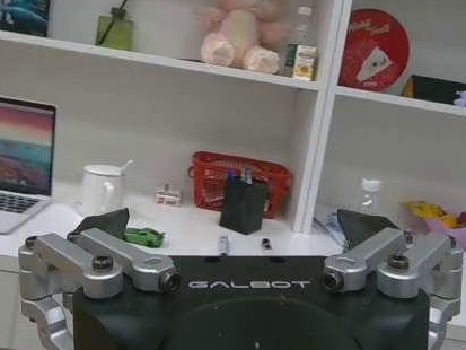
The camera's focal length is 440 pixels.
Can the hand, opened 20 centimetres, get around the pen holder at <244, 206>?
Answer: yes
I want to know how far the pen holder at <244, 206> is from the camera.
Answer: around 91.7 centimetres
